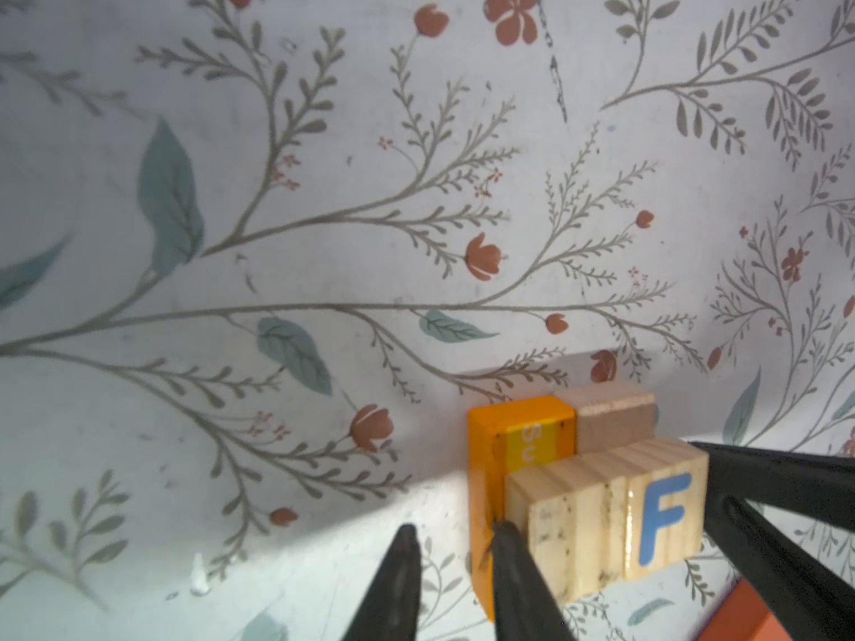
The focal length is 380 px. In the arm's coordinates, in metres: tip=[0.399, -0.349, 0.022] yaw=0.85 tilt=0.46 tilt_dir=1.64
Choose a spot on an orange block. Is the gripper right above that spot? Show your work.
Orange block: at (742, 639)
Where the gripper would land: (435, 501)
Gap right in the image ≈ 0.131 m
Gap up in the image ≈ -0.081 m
Image right, in the arm's axes = (cos(yaw), sin(yaw)) = (cos(0.85), sin(0.85)) = (0.660, 0.751)
Image up, in the arm's axes = (-sin(yaw), cos(yaw)) = (-0.751, 0.660)
Move = gap right × image right + gap up × image up = 0.131 × (0.660, 0.751) + (-0.081) × (-0.751, 0.660) = (0.147, 0.045) m
Target = tip + move = (0.399, -0.349) + (0.147, 0.045) = (0.546, -0.304) m
Length of the move = √(0.147² + 0.045²) = 0.154 m
Lined up (within 0.02 m)? 0.154 ≥ 0.02, so no
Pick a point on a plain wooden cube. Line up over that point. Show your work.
Plain wooden cube: at (616, 407)
Where the gripper would land: (435, 501)
Gap right in the image ≈ 0.052 m
Gap up in the image ≈ 0.026 m
Image right, in the arm's axes = (cos(yaw), sin(yaw)) = (cos(0.85), sin(0.85)) = (0.660, 0.751)
Image up, in the arm's axes = (-sin(yaw), cos(yaw)) = (-0.751, 0.660)
Move = gap right × image right + gap up × image up = 0.052 × (0.660, 0.751) + 0.026 × (-0.751, 0.660) = (0.015, 0.056) m
Target = tip + move = (0.399, -0.349) + (0.015, 0.056) = (0.414, -0.293) m
Length of the move = √(0.015² + 0.056²) = 0.058 m
Lined up already (within 0.02 m)? 0.058 ≥ 0.02, so no
